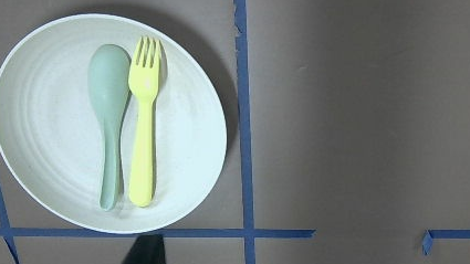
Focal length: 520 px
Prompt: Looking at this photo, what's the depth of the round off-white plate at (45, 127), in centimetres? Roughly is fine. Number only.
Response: 46

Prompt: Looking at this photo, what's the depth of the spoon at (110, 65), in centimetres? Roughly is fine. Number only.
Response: 43

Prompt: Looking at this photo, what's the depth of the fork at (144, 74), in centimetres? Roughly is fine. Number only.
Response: 42

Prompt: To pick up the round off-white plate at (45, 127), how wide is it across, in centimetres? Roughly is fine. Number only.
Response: 20

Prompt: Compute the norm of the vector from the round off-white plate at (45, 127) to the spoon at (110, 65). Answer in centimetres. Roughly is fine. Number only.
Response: 9

